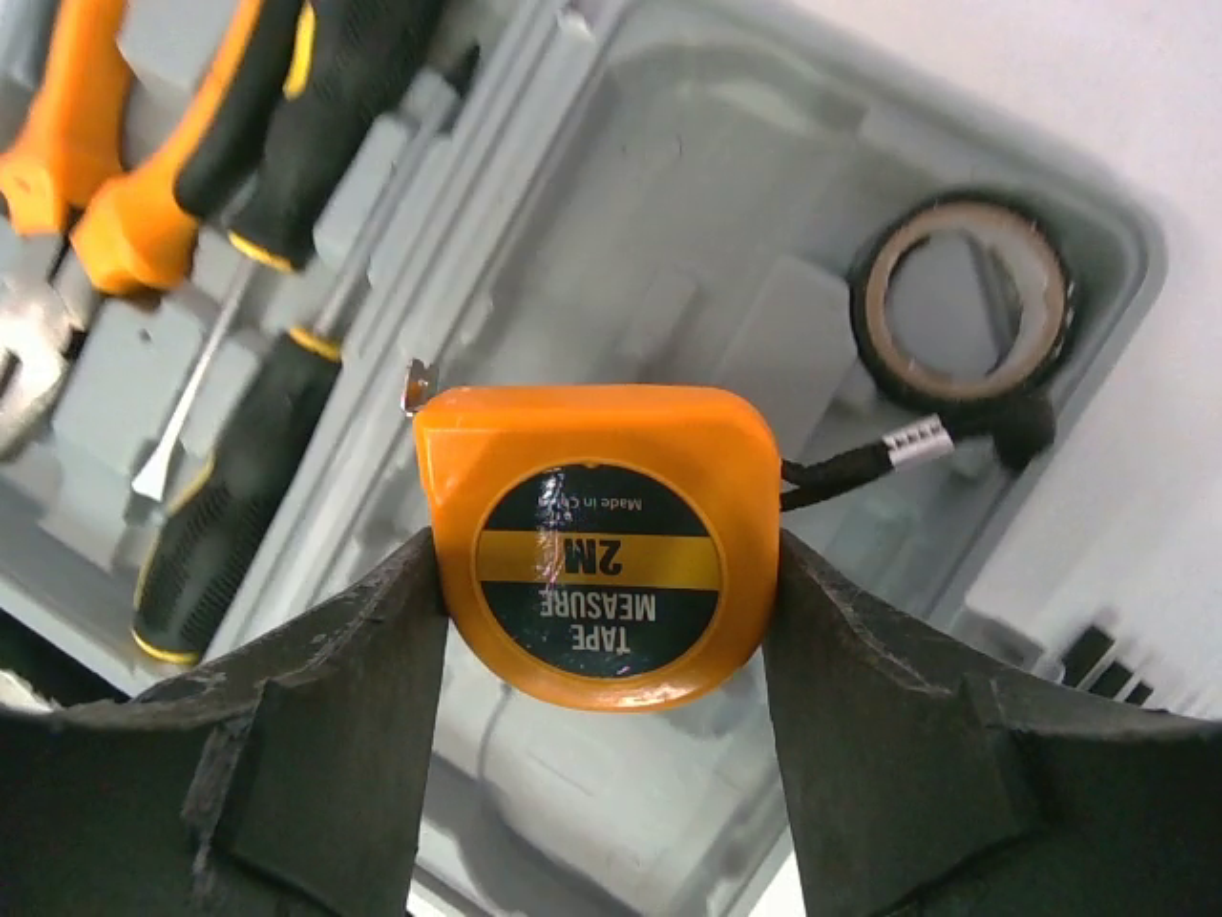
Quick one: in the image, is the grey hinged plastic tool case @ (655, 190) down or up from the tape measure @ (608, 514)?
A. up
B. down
A.
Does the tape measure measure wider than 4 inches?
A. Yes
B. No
B.
